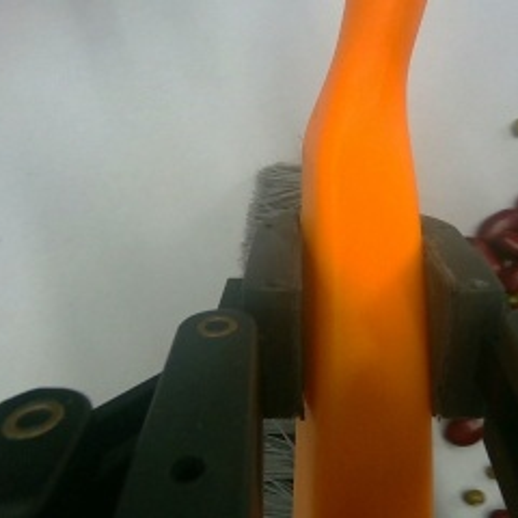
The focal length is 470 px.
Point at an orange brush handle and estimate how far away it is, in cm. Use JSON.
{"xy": [361, 478], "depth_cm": 7.3}
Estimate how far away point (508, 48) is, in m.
0.167
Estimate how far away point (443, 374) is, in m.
0.077
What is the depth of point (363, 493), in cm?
7.2
